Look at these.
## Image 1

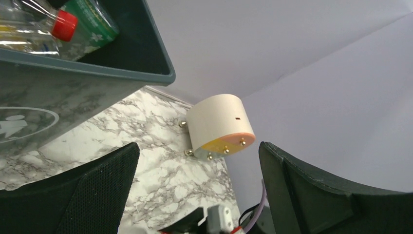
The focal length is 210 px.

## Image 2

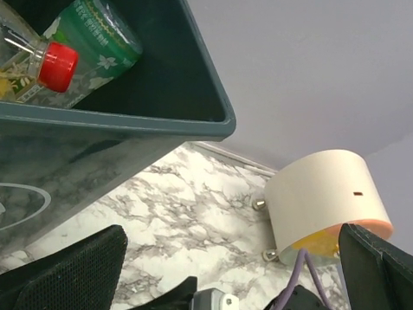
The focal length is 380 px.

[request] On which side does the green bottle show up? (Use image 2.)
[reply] Left.
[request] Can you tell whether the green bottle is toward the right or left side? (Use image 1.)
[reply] Left.
